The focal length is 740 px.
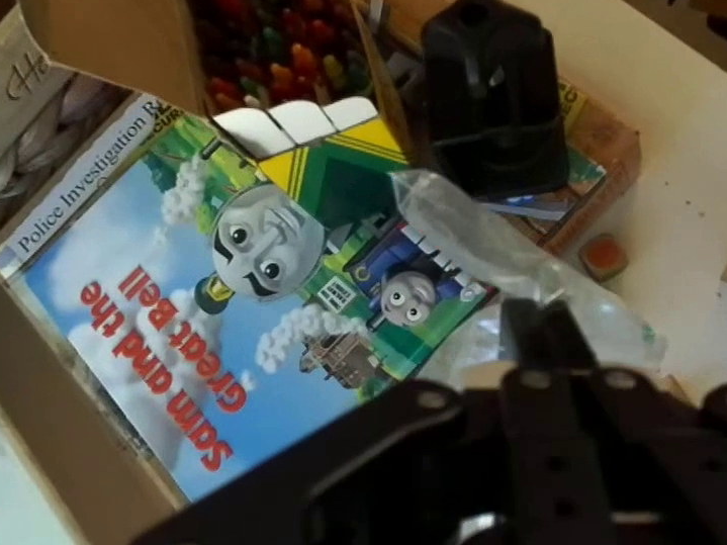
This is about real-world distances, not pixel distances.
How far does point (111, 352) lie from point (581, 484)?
34.7 centimetres

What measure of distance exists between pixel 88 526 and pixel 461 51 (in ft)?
1.05

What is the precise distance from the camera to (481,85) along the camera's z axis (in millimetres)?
263

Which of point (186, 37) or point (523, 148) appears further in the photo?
point (523, 148)

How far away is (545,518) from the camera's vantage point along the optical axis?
0.09m

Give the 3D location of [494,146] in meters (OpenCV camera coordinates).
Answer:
(0.056, -0.054, 0.312)

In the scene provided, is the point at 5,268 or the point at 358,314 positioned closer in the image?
the point at 358,314

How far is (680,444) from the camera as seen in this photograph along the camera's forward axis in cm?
10.1

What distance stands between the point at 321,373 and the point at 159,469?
10.0 cm

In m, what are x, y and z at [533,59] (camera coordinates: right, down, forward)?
(0.065, -0.082, 0.282)

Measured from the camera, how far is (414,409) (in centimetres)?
11.6

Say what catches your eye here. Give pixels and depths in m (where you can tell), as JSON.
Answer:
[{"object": "bag", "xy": [618, 321]}, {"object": "picture book", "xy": [138, 310], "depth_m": 0.402}, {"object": "black clamp", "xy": [491, 98]}]

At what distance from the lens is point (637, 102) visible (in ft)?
1.36

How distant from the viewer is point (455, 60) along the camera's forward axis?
0.27m

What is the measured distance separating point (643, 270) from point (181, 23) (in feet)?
0.85

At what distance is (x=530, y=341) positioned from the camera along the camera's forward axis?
0.14 meters

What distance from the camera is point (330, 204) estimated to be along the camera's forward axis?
355mm

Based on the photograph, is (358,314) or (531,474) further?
(358,314)
